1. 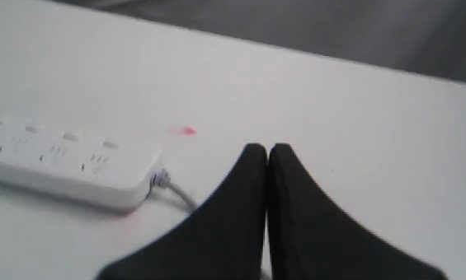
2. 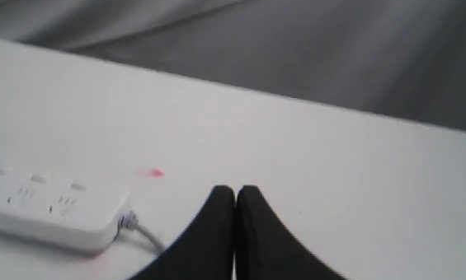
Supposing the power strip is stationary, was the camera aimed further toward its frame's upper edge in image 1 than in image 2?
No
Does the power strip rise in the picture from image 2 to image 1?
Yes
